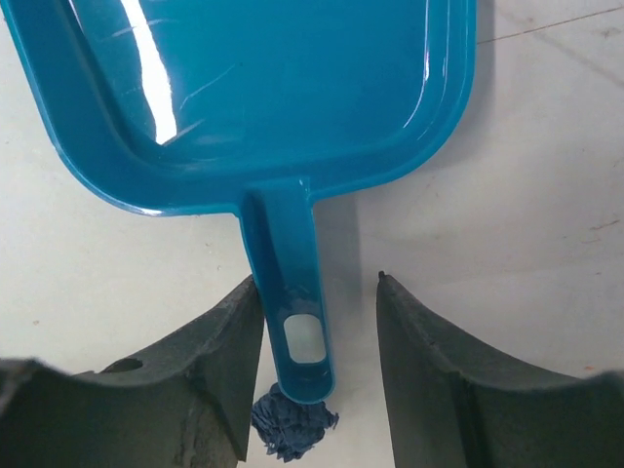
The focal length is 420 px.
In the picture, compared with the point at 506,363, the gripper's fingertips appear higher.
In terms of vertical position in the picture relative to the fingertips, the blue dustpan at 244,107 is further up.
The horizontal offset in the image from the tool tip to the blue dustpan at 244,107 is 23 millimeters left.
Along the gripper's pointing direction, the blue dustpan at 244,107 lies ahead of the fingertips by 32 millimeters.
